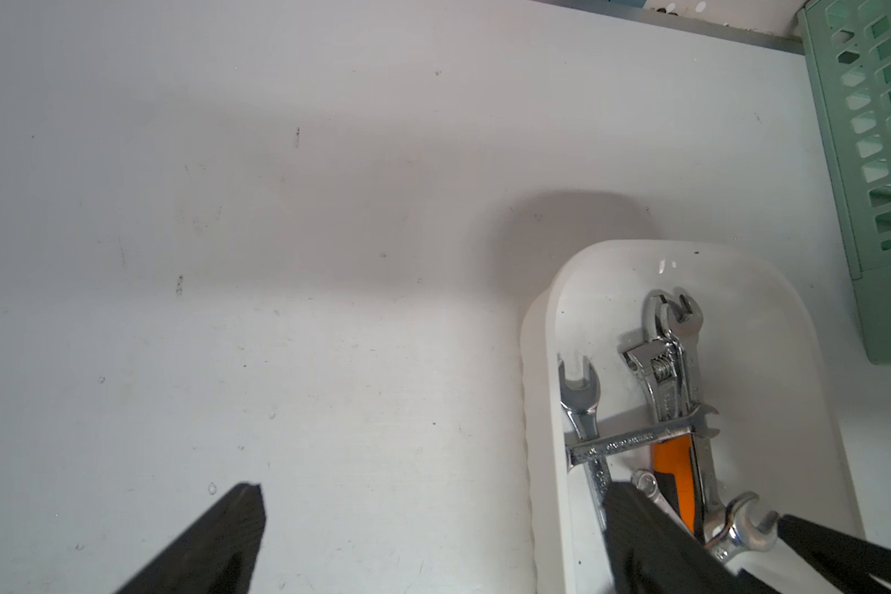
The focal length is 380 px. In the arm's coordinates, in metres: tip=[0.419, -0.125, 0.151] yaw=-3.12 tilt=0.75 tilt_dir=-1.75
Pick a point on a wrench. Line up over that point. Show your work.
Wrench: pixel (741, 537)
Where the gripper would land: (394, 435)
Gap right in the picture ~ 0.208 m
Gap up in the picture ~ -0.056 m
Picture right, in the arm's axes = (cos(yaw), sin(yaw)) = (cos(-3.12), sin(-3.12)) = (-1.000, -0.022)
Picture up, in the arm's axes = (-sin(yaw), cos(yaw)) = (0.022, -1.000)
Move = gap right * picture right + gap up * picture up = 0.208 * (-1.000, -0.022) + (-0.056) * (0.022, -1.000) = (-0.209, 0.051) m
Target = tip + move = (0.419, -0.125) + (-0.209, 0.051) = (0.210, -0.074) m
Distance to move = sqrt((-0.209)**2 + 0.051**2) = 0.215 m
Lined up to begin with (within 0.02 m)? 0.215 >= 0.02, so no
